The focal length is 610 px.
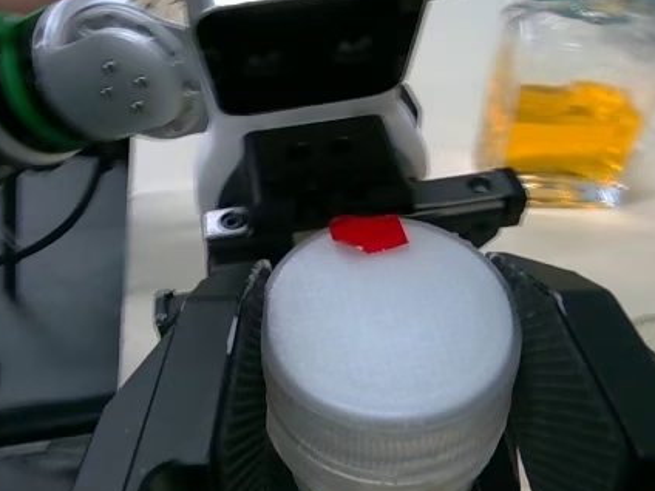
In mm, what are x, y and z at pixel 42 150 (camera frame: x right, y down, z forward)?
(-123, -41, 260)

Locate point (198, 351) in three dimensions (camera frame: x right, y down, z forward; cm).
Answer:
(-1.6, 1.3, 7.3)

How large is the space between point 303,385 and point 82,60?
0.609 feet

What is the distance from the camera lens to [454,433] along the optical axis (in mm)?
76

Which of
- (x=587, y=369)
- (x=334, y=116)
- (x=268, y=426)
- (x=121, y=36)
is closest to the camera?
(x=587, y=369)

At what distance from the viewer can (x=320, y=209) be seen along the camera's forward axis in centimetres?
13.5

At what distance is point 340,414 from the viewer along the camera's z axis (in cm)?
7.4

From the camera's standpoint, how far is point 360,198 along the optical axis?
135 mm

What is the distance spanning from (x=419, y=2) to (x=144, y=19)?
0.455ft

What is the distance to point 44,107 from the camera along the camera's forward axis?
23.7 cm

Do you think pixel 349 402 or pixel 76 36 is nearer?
pixel 349 402

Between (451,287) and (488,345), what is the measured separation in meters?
0.011

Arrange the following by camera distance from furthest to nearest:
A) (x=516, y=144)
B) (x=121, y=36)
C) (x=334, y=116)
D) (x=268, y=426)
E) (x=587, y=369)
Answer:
1. (x=516, y=144)
2. (x=121, y=36)
3. (x=334, y=116)
4. (x=268, y=426)
5. (x=587, y=369)

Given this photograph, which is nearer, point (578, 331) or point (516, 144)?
point (578, 331)

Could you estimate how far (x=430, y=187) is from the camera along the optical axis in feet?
0.464

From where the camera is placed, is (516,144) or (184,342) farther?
(516,144)

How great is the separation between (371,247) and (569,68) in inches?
11.82

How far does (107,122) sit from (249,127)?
12.3 centimetres

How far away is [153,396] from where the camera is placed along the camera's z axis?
66 mm

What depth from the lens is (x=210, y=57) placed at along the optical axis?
0.345 ft

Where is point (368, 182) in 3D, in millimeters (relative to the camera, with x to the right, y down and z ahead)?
(9, -14, 136)

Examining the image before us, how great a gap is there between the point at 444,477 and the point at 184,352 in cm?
3.8

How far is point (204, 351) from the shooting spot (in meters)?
0.073
